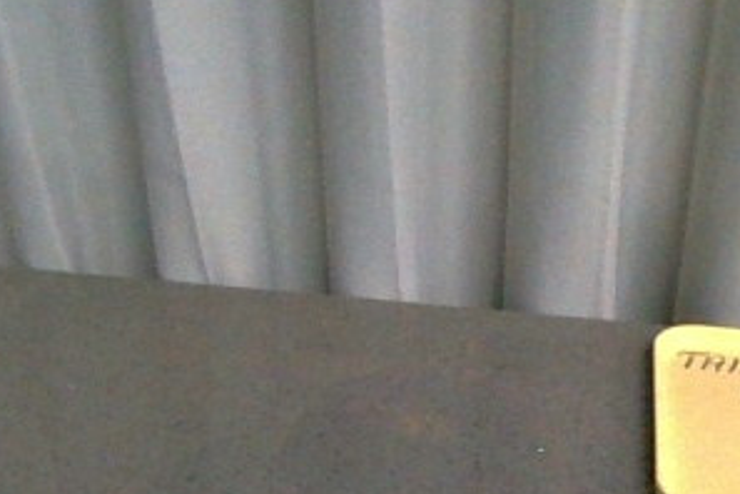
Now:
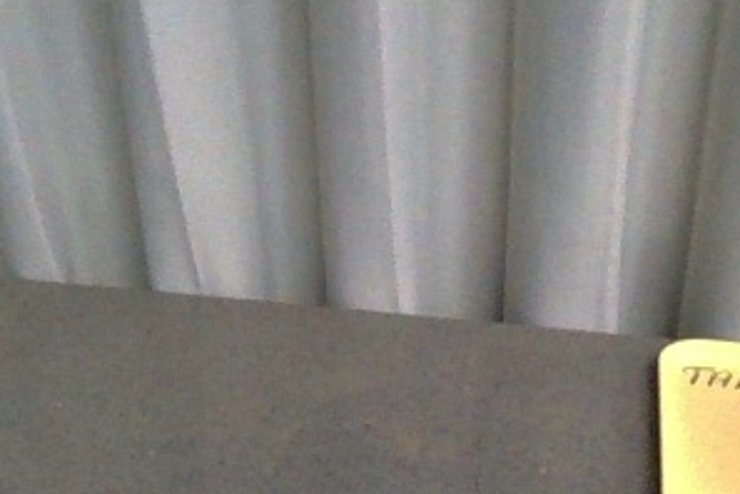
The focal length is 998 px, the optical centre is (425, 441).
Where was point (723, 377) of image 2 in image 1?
[717, 362]
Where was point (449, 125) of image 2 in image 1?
[450, 118]
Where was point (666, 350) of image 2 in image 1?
[661, 336]
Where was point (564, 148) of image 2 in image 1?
[561, 139]
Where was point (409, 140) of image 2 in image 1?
[411, 132]
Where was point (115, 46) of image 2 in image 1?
[125, 40]
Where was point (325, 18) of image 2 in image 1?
[329, 13]
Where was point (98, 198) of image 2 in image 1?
[107, 189]
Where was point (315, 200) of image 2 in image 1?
[319, 191]
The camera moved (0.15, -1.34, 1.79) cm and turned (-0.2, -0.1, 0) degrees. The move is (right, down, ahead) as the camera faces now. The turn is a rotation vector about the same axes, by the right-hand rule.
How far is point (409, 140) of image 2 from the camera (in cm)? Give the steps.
Same point in image 1: (411, 132)
Lens distortion: small
With the camera's turn undone = (411, 132) rotated by (0.2, 0.1, 0) degrees = (413, 128)
Parallax in y = 128 - 140 = -12 px
Pixels from centre = 128 - 441 = -313 px
Depth = (focal length · move down - pixels from centre · move ahead) / parallax = (998 · (-1.34) - (-313) · 1.79) / (-12) = (-1337.32 - (-560.27)) / (-12) = -777.05 / (-12) = 64.8 cm
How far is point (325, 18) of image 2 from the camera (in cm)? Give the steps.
Same point in image 1: (329, 13)
Lens distortion: small
With the camera's turn undone = (329, 13) rotated by (0.2, 0.1, 0) degrees = (331, 9)
Parallax in y = 9 - 18 = -9 px, too small to triangulate
Estimated depth ≈ 60.5 cm
